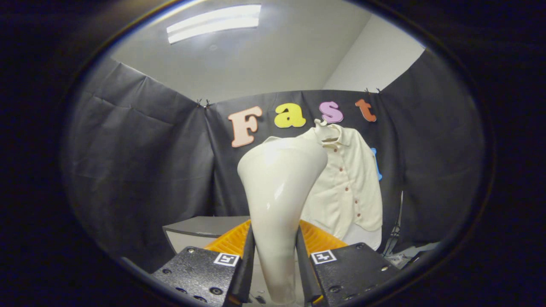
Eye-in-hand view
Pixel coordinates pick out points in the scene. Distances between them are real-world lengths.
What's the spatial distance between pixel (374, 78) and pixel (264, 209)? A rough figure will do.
about 202 centimeters

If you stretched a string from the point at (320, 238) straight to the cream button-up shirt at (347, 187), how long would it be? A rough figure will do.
about 51 centimeters

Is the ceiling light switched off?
No, it's lit

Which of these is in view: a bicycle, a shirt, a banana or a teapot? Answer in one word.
Shirt

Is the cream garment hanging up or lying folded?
The cream garment is hanging up in front of the dark backdrop.

